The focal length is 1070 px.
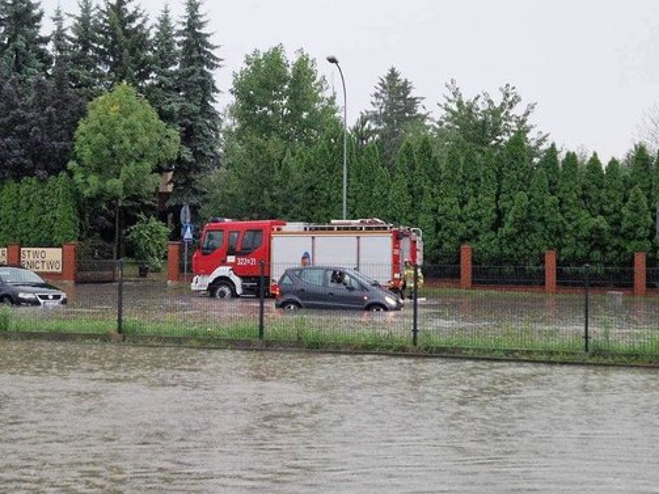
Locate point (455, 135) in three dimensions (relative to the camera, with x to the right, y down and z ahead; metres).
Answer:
(7.90, -7.01, 67.72)

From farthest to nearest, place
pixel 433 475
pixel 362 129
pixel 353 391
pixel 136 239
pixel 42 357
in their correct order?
pixel 362 129 → pixel 136 239 → pixel 42 357 → pixel 353 391 → pixel 433 475

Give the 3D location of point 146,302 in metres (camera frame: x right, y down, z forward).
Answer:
(-4.77, 1.43, 27.70)

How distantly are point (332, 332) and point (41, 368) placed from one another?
19.0 ft

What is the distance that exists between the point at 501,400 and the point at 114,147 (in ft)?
146

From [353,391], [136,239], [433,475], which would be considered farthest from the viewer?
[136,239]

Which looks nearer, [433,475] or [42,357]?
[433,475]

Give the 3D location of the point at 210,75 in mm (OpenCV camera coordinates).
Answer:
(-7547, -10868, 67578)

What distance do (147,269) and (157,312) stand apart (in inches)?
1172

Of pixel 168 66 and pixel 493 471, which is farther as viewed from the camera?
pixel 168 66

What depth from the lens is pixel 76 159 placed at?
58273mm

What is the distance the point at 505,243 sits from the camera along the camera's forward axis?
48.6 meters

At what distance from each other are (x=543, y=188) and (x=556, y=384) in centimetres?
3436

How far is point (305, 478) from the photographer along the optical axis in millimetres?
8780

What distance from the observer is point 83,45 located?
67.3m

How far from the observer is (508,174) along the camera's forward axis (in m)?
49.6

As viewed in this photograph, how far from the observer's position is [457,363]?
707 inches

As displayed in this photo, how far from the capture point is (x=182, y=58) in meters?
67.1

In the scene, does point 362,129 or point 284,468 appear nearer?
point 284,468

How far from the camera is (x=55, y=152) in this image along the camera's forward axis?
5777 centimetres

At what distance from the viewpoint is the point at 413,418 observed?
12.1 m

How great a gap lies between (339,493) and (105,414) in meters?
4.62

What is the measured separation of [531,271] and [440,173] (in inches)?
1042
